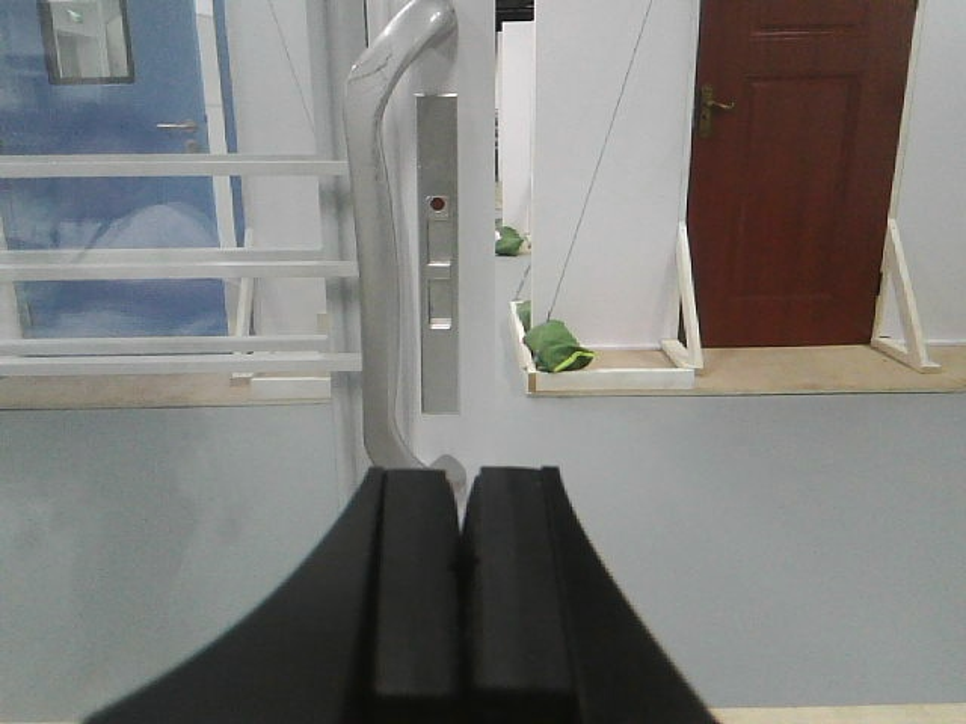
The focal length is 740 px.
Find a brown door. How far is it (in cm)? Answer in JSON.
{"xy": [794, 165], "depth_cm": 299.6}
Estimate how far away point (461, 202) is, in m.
0.47
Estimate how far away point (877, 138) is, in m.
2.96
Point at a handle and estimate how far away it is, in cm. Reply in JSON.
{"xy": [379, 228], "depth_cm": 46.3}
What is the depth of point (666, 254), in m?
3.12
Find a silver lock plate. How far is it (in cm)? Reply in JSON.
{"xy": [438, 249], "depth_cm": 48.4}
